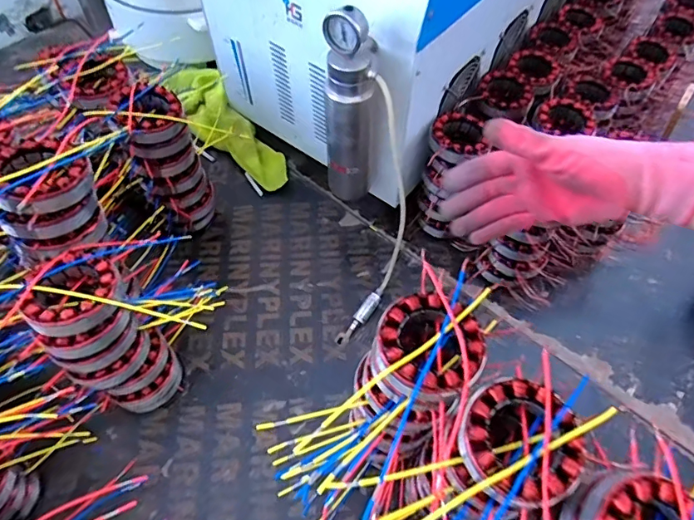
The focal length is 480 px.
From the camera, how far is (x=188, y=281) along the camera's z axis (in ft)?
2.442

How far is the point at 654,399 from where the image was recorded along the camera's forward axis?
627 mm

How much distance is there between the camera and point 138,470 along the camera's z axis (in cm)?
59.3

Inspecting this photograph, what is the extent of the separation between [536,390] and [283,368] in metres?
0.380

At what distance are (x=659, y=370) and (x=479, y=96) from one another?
472 mm

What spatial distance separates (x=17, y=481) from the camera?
21.60 inches

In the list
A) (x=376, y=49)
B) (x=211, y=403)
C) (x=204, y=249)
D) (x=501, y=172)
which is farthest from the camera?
(x=204, y=249)

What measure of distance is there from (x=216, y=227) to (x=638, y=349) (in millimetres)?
666

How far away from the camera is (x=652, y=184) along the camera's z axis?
1.053 feet

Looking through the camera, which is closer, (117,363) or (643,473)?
(643,473)

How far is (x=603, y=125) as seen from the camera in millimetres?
717

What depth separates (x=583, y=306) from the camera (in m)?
0.703

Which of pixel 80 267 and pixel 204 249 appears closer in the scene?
pixel 80 267

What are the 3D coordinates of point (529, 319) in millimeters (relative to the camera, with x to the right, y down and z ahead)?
(265, 86, 687)

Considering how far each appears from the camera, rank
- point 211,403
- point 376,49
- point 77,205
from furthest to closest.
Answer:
point 211,403 → point 376,49 → point 77,205

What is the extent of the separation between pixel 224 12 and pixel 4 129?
33.6cm

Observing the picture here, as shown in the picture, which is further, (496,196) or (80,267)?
(80,267)

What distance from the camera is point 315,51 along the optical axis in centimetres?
63.1

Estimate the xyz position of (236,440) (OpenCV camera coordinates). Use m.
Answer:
(-0.137, 0.226, 0.614)

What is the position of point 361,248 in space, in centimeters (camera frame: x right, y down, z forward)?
(2.3, -1.8, 76.3)

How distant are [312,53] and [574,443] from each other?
1.791 ft

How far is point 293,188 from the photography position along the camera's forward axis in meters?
0.820

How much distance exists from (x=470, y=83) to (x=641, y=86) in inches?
10.85
